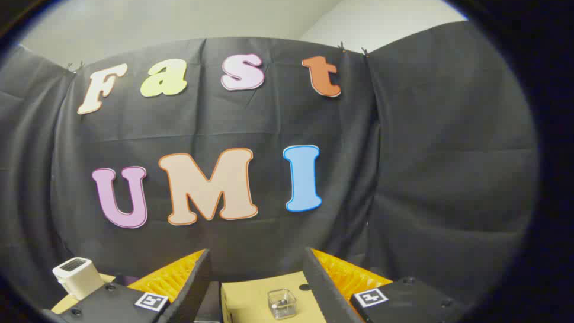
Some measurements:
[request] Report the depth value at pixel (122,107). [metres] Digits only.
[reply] 0.593
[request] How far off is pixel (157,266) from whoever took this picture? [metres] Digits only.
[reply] 0.574
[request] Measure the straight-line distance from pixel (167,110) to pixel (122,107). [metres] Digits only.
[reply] 0.243
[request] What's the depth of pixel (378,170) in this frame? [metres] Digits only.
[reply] 0.965
